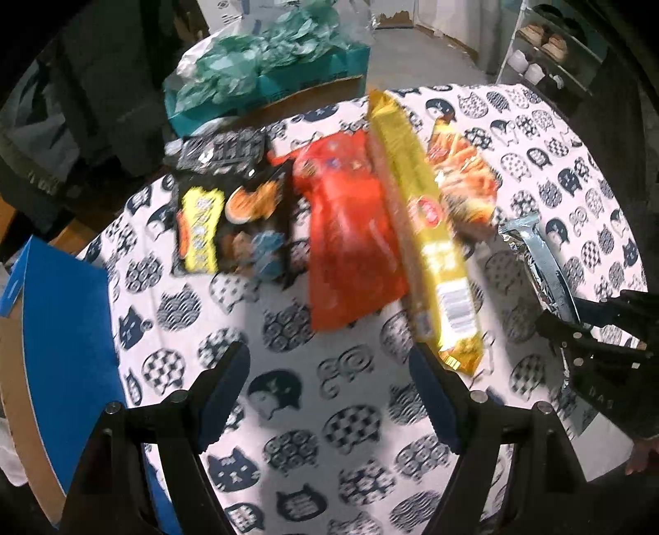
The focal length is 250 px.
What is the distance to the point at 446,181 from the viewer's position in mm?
152

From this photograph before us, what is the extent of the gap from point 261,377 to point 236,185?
135 mm

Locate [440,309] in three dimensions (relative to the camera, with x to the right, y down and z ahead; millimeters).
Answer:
(63, 18, 132)

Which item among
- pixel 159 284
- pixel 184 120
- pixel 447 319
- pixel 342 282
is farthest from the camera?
pixel 184 120

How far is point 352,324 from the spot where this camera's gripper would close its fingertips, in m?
0.053

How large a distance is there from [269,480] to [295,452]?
0.111 feet

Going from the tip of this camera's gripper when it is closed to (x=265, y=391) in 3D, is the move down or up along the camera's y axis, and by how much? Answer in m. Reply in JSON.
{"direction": "down", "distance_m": 0.048}

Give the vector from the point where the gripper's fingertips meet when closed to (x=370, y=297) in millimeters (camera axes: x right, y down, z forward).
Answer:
(28, -22, 31)

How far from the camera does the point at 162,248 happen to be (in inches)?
7.58

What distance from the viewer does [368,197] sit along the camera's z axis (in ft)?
0.558

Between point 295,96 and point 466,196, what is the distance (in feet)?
1.118

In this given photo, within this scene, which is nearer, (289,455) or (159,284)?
(289,455)

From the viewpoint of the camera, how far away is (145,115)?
0.770ft

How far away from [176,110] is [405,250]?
1.189 ft

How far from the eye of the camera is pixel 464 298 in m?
0.131

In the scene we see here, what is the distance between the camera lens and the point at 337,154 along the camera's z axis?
0.167m

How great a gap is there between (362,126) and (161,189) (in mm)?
209

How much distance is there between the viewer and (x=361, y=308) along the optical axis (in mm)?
163

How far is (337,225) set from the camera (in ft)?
0.520

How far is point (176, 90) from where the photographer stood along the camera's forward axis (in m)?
0.298

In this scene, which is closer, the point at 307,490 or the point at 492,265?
the point at 307,490

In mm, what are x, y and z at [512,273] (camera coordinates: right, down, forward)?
(165, -4, 181)

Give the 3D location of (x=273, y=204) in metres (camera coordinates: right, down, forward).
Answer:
(-0.035, -0.047, 0.154)

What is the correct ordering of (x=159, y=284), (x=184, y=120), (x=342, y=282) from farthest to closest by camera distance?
1. (x=184, y=120)
2. (x=159, y=284)
3. (x=342, y=282)

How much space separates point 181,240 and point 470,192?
20.2 centimetres

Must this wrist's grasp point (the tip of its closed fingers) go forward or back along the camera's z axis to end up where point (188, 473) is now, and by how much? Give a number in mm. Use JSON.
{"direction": "back", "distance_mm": 89}
